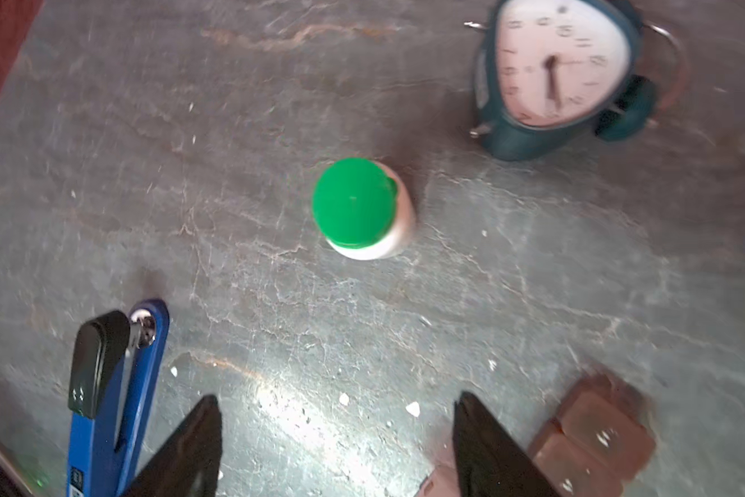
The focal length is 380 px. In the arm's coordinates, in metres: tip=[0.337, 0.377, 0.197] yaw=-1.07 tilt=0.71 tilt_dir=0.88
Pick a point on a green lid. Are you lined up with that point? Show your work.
Green lid: pixel (355, 205)
Where the gripper would land if it went straight down: (406, 329)
Offset right in the image ≈ -0.008 m
Offset up in the image ≈ 0.064 m
Image right, in the arm's axes = (cos(yaw), sin(yaw)) = (cos(-1.07), sin(-1.07)) = (0.480, -0.877)
Image up, in the arm's axes = (-sin(yaw), cos(yaw)) = (0.877, 0.480)
Move = offset right × image right + offset up × image up = -0.008 × (0.480, -0.877) + 0.064 × (0.877, 0.480) = (0.052, 0.038) m
Goal = tip + move = (0.337, 0.377) + (0.052, 0.038) = (0.389, 0.415) m
Length of the move = √(0.052² + 0.038²) = 0.064 m
Lined up (within 0.02 m)? 0.064 ≥ 0.02, so no
